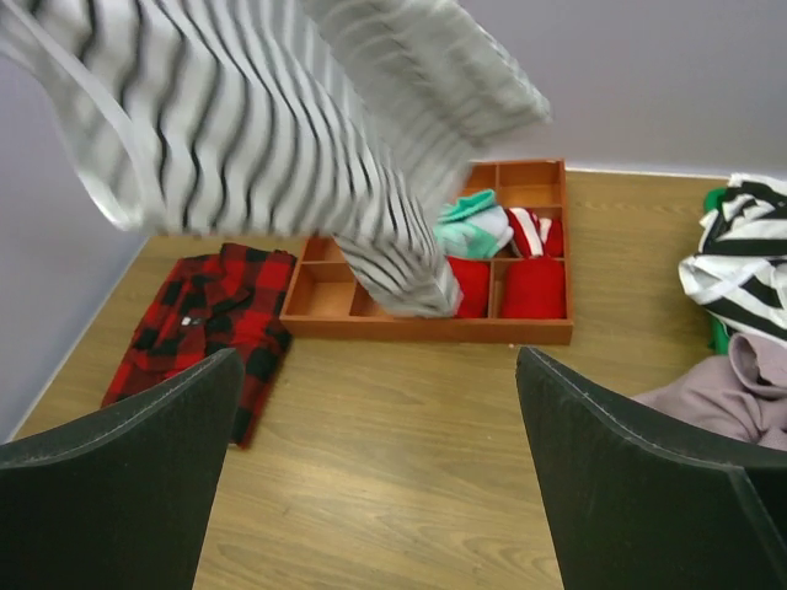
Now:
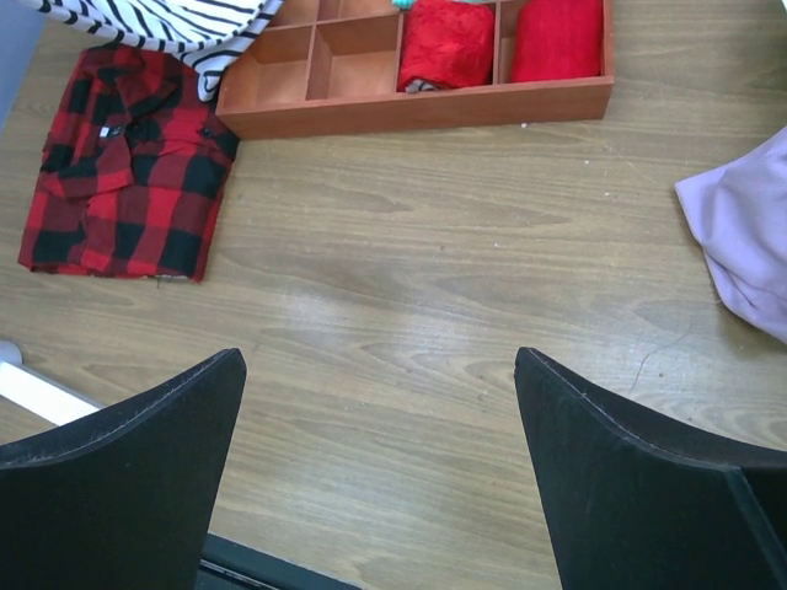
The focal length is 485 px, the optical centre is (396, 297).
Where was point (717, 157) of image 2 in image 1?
[655, 381]
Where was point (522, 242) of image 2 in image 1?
[509, 437]
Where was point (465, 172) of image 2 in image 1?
[466, 378]
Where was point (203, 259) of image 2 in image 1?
[250, 431]
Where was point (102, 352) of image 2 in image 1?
hidden
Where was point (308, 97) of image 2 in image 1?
[350, 314]
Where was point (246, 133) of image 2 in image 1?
[299, 333]
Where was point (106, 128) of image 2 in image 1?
[188, 318]
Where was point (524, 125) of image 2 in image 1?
[511, 346]
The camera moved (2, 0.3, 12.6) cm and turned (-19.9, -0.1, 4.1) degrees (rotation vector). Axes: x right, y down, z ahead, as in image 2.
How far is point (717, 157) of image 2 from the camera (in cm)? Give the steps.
In image 1: (655, 381)
Lens distortion: small
With the camera's turn undone = (655, 381) rotated by (19.9, 0.1, -4.1) degrees = (657, 192)
Parallax in x = 657 − 717 = -60 px
Pixels from centre = 657 − 396 = 261 px
Depth = (focal length × move right − pixels from centre × move ahead) / parallax = (485 × 2 − 261 × 12.6) / (-60) = (970 − 3288.6) / (-60) = -2318.6 / (-60) = 38.6 cm
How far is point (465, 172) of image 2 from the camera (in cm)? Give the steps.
In image 1: (466, 378)
Lens distortion: small
With the camera's turn undone = (466, 378) rotated by (19.9, 0.1, -4.1) degrees = (467, 203)
Parallax in y = 203 − 172 = 31 px
Pixels from centre = 203 − 297 = -94 px
Depth = (focal length × move down − pixels from centre × move ahead) / parallax = (485 × 0.3 − (-94) × 12.6) / 31 = (145.5 − (-1184.4)) / 31 = 1329.9 / 31 = 42.9 cm
